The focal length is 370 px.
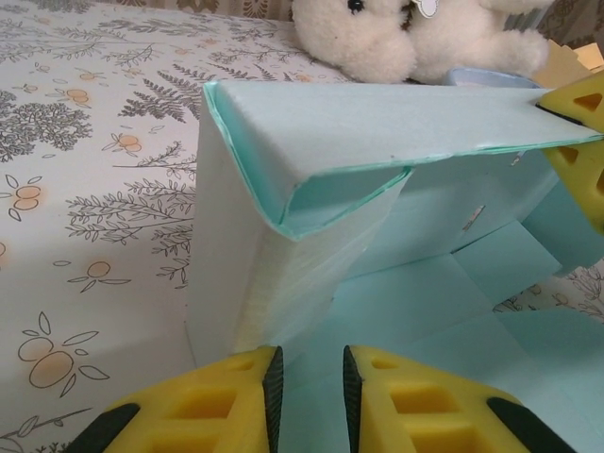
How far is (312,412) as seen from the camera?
0.133m

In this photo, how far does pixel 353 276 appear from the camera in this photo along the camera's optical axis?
0.183 m

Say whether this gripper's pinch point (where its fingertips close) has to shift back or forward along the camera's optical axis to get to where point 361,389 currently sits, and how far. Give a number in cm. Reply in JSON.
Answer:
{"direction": "back", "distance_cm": 2.7}

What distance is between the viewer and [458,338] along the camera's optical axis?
0.564 feet

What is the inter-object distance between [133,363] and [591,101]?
0.544ft

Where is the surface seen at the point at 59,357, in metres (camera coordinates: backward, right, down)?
(-0.126, -0.085, 0.045)

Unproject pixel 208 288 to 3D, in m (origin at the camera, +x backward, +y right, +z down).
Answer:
(-0.099, -0.026, 0.017)

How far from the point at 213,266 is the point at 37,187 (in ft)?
0.455

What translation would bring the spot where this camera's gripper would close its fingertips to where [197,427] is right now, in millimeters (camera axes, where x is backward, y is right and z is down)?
(37, -19, -3)

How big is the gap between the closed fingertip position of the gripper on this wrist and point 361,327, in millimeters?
75

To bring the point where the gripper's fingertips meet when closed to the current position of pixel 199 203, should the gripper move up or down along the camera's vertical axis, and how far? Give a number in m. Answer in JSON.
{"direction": "up", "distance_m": 0.040}

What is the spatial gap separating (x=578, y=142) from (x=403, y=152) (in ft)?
0.190

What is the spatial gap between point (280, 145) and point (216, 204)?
0.026m

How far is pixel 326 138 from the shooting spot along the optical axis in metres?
0.065

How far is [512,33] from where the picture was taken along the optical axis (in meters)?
0.340

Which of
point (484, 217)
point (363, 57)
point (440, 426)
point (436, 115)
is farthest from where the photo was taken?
point (363, 57)

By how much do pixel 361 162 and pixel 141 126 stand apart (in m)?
0.207

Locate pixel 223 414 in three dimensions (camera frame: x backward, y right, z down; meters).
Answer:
(-0.070, -0.016, 0.036)

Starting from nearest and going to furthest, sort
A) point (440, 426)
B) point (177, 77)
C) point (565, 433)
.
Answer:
point (440, 426), point (565, 433), point (177, 77)

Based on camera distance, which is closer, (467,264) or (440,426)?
(440,426)

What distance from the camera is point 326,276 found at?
91mm

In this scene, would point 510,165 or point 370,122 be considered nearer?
point 370,122

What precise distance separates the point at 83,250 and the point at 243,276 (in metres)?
0.118

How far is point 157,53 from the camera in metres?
0.303

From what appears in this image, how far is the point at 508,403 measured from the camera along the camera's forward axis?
0.061 metres

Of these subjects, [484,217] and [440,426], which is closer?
[440,426]

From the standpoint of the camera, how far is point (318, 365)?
5.76 inches
